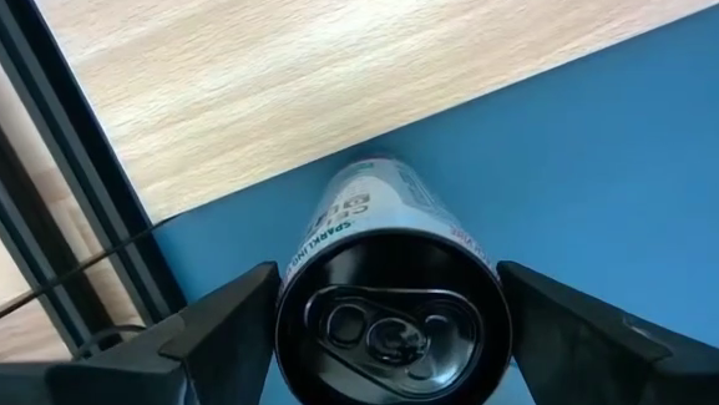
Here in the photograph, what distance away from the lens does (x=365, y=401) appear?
0.092 metres

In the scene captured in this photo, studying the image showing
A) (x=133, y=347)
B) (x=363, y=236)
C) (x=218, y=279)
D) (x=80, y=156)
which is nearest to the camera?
(x=133, y=347)

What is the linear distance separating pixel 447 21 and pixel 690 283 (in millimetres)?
235

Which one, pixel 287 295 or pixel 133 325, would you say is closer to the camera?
pixel 287 295

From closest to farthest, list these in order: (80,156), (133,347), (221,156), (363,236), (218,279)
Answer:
(133,347), (363,236), (221,156), (80,156), (218,279)

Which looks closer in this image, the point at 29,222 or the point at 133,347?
the point at 133,347

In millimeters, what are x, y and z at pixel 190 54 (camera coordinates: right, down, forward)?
(-72, -63, 171)

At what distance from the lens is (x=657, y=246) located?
0.255 metres

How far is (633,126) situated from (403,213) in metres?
0.210

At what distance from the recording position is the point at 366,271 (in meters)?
0.089

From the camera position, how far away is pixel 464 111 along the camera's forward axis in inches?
9.05

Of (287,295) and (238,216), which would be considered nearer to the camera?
(287,295)

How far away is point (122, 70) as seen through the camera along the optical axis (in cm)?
17.0

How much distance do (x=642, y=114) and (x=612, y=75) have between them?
0.099 feet

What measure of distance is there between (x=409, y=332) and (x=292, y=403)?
0.671 feet

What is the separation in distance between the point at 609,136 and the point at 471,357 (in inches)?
8.09

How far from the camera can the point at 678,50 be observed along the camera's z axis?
0.760ft

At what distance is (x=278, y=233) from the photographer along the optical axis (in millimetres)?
236

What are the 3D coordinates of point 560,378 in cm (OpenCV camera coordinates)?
(3.9, 3.4, 7.8)

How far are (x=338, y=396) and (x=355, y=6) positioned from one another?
0.497 ft

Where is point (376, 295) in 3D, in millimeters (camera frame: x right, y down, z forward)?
(4, 21, 89)

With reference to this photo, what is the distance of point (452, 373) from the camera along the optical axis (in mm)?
91

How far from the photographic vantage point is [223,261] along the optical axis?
0.238 meters
